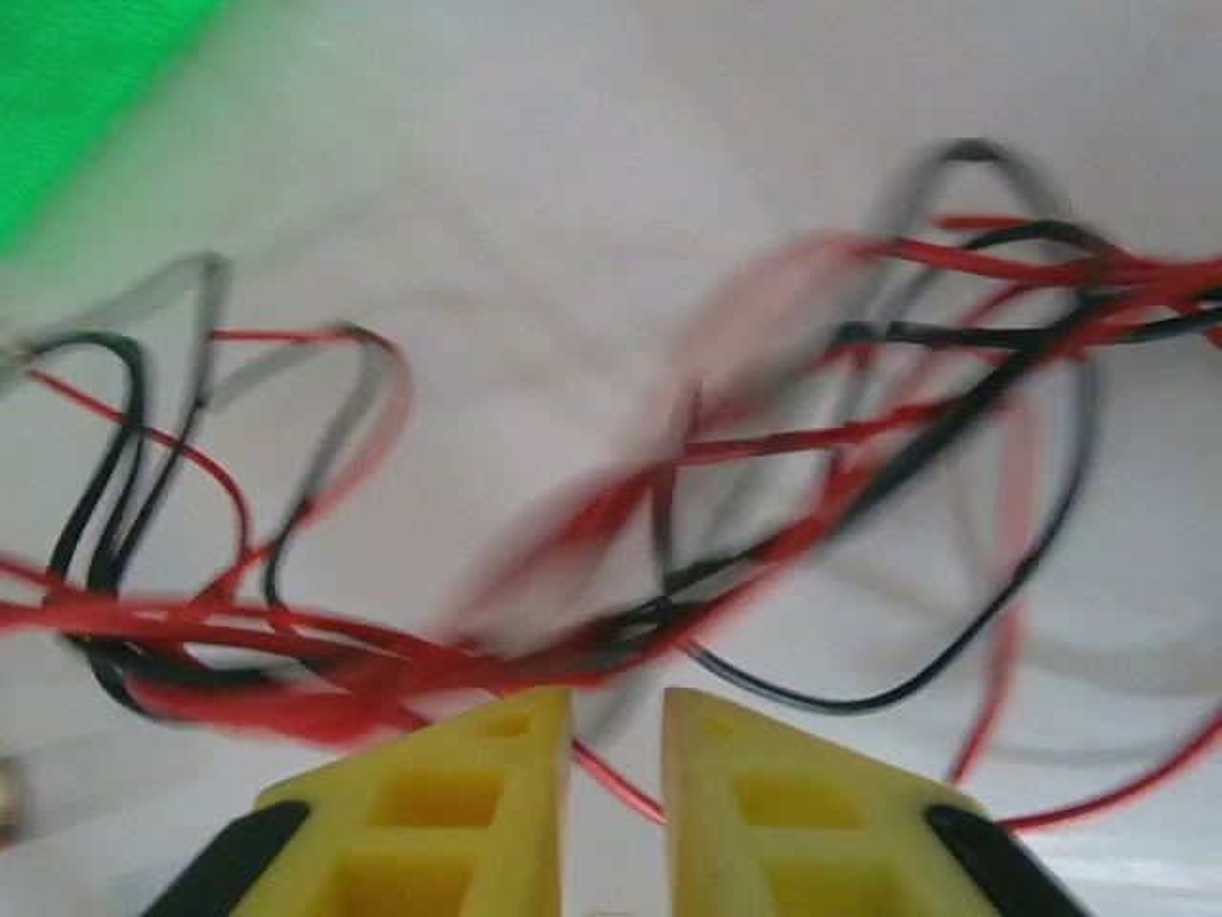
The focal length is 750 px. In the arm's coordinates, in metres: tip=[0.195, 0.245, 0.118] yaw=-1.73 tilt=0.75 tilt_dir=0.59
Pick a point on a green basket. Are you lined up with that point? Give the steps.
Green basket: at (79, 58)
Going straight down, the gripper lands at: (849, 618)
Gap right in the image ≈ -0.317 m
Gap up in the image ≈ 0.221 m
Image right, in the arm's axes = (cos(yaw), sin(yaw)) = (cos(-1.73), sin(-1.73)) = (-0.159, -0.987)
Image up, in the arm's axes = (-sin(yaw), cos(yaw)) = (0.987, -0.159)
Move = gap right * image right + gap up * image up = -0.317 * (-0.159, -0.987) + 0.221 * (0.987, -0.159) = (0.269, 0.278) m
New position = tip + move = (0.195, 0.245) + (0.269, 0.278) = (0.464, 0.523) m
Length of the move = sqrt(0.269^2 + 0.278^2) = 0.387 m
Lined up (within 0.02 m)? 0.387 >= 0.02, so no
